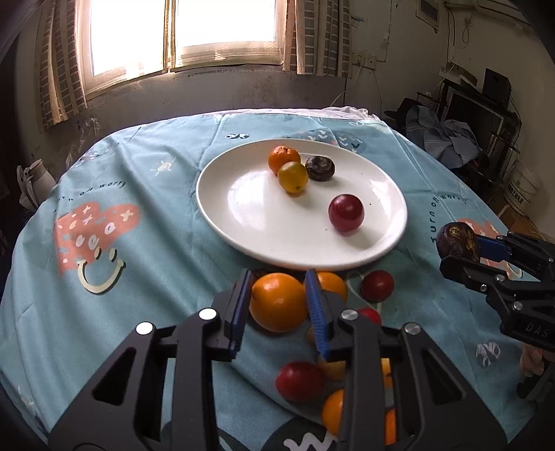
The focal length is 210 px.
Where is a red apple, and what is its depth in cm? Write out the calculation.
Position in the image: (346, 210)
Opposite edges: (340, 195), (352, 230)
Size in the image = √((352 − 340)² + (230 − 195)²) = 37 px
Real size ≈ 3.8 cm
Depth = focal length × real size ÷ size in the image = 210 × 3.8 ÷ 37 = 21.6 cm
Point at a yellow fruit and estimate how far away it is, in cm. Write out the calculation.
Position in the image: (291, 174)
Opposite edges: (282, 165), (304, 187)
Size in the image = √((304 − 282)² + (187 − 165)²) = 31 px
Real size ≈ 3.8 cm
Depth = focal length × real size ÷ size in the image = 210 × 3.8 ÷ 31 = 25.7 cm
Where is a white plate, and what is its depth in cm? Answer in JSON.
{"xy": [276, 227], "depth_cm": 22.6}
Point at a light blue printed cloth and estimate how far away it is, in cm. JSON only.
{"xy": [126, 198], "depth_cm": 24.3}
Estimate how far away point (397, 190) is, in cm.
24.6
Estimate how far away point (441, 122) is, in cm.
92.3
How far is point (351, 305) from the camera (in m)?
0.166
